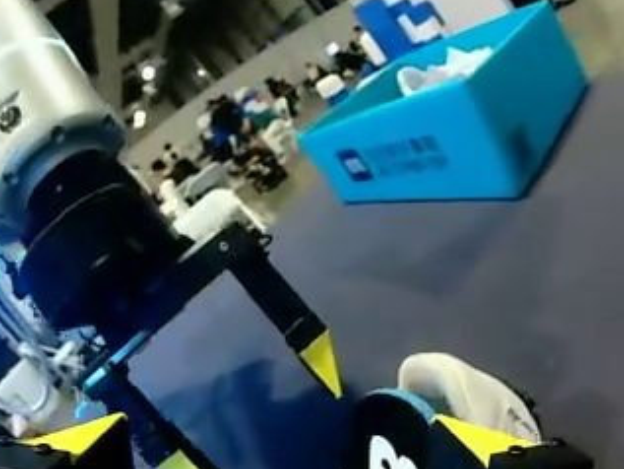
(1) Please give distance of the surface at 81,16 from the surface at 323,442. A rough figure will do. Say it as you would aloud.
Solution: seven thousand one hundred sixty-three millimetres
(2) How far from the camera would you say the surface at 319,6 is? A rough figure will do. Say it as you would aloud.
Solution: six thousand two hundred sixty-nine millimetres
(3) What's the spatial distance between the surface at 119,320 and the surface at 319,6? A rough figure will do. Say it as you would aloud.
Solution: seven thousand two hundred twenty-one millimetres
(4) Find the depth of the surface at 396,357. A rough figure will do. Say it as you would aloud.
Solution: three hundred thirty-nine millimetres
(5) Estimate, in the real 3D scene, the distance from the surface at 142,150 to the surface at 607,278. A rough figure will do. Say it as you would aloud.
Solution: six thousand nine hundred twenty-five millimetres
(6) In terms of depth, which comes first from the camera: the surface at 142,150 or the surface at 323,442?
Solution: the surface at 323,442
